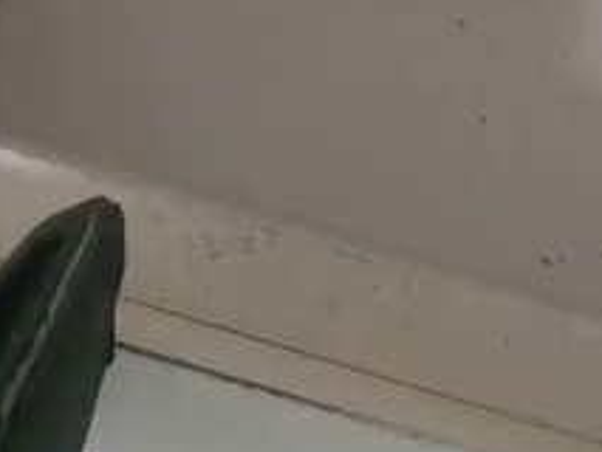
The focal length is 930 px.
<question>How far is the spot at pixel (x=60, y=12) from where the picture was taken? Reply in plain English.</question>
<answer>Close to 300 millimetres.</answer>
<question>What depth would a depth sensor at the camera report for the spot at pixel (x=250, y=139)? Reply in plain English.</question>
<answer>Its depth is about 293 millimetres.</answer>
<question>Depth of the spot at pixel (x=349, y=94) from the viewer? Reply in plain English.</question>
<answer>Roughly 291 millimetres from the viewpoint.</answer>
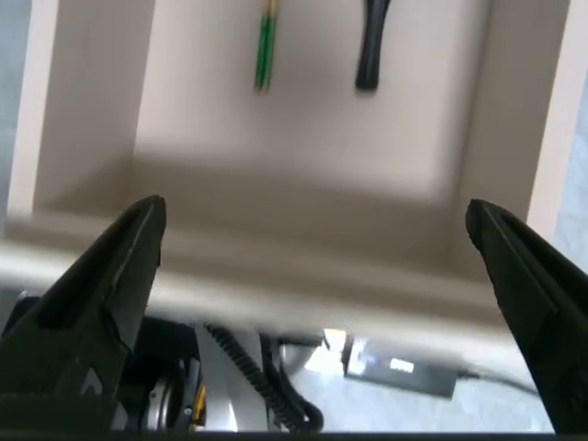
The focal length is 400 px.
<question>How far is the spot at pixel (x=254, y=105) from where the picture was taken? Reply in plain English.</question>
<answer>Close to 407 millimetres.</answer>
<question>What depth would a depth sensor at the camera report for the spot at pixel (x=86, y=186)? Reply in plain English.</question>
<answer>Its depth is about 331 millimetres.</answer>
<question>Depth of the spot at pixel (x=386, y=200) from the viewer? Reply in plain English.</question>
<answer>Roughly 409 millimetres from the viewpoint.</answer>
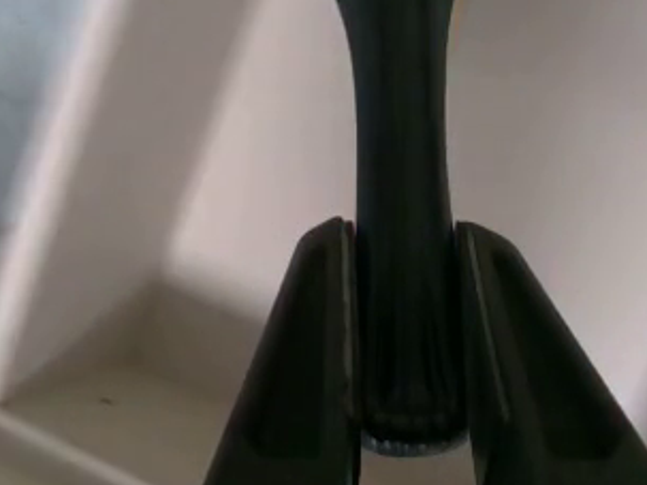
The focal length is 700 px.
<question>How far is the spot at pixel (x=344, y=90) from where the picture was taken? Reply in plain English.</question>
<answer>Close to 430 millimetres.</answer>
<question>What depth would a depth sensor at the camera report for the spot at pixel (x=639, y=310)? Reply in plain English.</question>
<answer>Its depth is about 400 millimetres.</answer>
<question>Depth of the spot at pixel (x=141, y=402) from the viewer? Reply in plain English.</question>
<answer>Roughly 412 millimetres from the viewpoint.</answer>
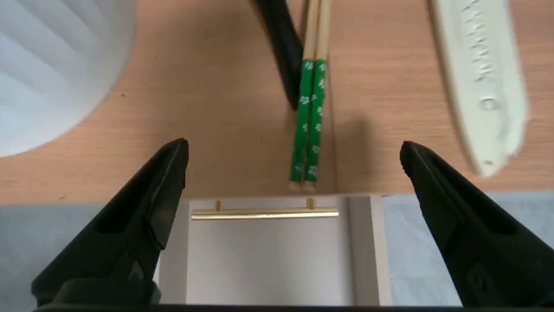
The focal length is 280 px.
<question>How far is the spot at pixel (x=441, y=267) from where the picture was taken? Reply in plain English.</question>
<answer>Close to 913 millimetres.</answer>
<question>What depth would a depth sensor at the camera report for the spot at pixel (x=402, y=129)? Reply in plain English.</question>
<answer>Its depth is about 211 millimetres.</answer>
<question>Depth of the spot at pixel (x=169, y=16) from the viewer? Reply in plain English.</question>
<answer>Roughly 219 millimetres from the viewpoint.</answer>
